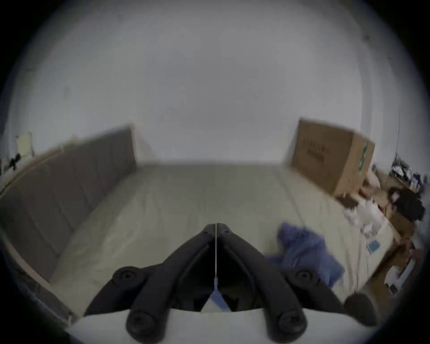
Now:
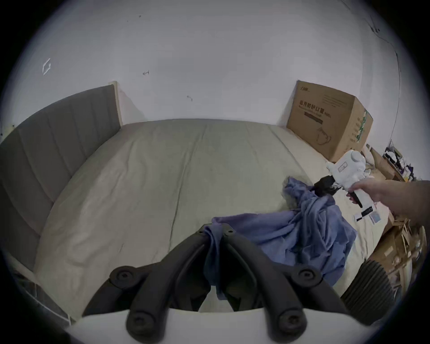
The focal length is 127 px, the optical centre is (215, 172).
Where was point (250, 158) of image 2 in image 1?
[251, 207]
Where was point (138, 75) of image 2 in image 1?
[153, 118]
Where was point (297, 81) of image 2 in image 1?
[300, 119]
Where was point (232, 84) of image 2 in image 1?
[238, 128]
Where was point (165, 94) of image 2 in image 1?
[177, 138]
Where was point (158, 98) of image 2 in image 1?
[171, 141]
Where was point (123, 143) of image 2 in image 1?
[139, 185]
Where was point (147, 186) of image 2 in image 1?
[163, 232]
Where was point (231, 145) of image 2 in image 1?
[235, 193]
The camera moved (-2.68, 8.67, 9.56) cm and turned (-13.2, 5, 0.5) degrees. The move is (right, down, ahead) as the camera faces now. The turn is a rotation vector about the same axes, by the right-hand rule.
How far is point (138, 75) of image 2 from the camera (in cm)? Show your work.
Match in image 1: (153, 118)
Lens distortion: too large to triangulate
Depth by eye: about 64.9 cm
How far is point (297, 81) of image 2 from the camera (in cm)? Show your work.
Match in image 1: (300, 119)
Lens distortion: too large to triangulate
Depth by eye: about 81.6 cm
